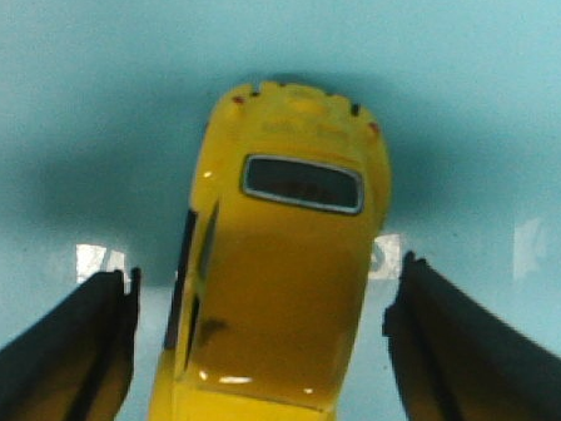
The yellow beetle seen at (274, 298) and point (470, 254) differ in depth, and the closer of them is the yellow beetle seen at (274, 298).
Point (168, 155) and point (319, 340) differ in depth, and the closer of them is point (319, 340).
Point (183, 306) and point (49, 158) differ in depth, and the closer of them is point (183, 306).
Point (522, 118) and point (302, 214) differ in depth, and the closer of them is point (302, 214).
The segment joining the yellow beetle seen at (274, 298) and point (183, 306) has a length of 2.1 cm.
